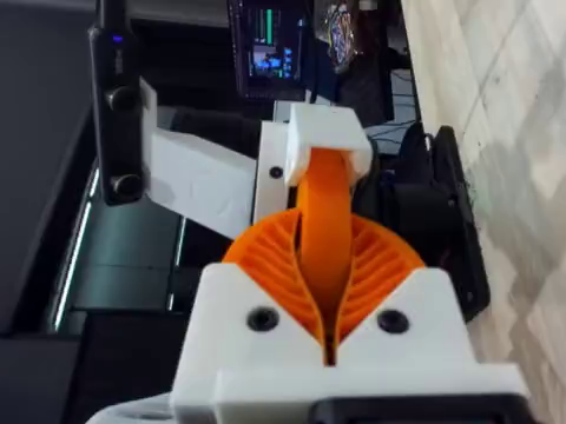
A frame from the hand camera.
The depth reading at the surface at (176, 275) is 405 cm.
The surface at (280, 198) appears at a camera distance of 22 cm.
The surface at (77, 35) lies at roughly 292 cm from the camera.
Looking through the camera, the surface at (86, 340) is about 156 cm away.
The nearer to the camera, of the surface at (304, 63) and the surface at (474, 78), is the surface at (474, 78).
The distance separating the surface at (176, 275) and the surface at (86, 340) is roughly 250 cm.
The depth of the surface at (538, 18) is 31 cm.
